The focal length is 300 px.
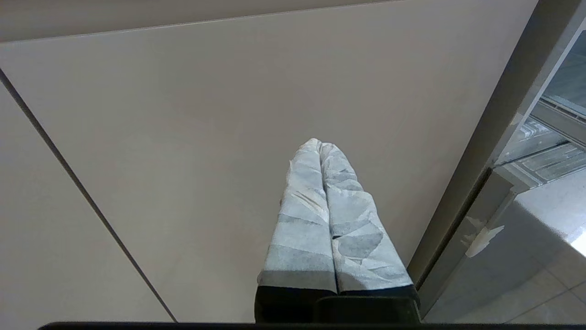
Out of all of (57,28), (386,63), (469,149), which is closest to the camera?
(57,28)

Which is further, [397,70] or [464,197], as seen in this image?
[464,197]

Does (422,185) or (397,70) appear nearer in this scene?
(397,70)

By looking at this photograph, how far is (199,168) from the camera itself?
316 mm

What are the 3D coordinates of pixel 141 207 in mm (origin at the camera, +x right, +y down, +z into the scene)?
(-165, 43, 321)

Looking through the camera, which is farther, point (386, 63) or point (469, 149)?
point (469, 149)

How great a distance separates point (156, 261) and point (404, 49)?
1.283ft

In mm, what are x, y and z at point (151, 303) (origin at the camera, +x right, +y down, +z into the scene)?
(-216, 206, 447)

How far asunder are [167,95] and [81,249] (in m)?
0.211

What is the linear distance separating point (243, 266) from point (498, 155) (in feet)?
1.471

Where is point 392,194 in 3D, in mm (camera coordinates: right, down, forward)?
(164, 44, 492)

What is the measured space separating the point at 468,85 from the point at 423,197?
23.3 cm

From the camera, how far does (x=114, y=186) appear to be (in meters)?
0.291

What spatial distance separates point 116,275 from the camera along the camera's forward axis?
375 millimetres

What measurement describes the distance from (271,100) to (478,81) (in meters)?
0.272

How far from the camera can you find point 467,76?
35.9 centimetres

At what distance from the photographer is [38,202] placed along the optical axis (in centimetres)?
27.2

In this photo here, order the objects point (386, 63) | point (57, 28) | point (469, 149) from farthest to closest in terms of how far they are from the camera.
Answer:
point (469, 149)
point (386, 63)
point (57, 28)

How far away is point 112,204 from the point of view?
0.303m

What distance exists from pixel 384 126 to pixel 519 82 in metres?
0.216

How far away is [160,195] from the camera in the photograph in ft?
1.051

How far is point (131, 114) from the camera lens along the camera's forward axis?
253 mm

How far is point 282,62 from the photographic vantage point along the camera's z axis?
0.879ft
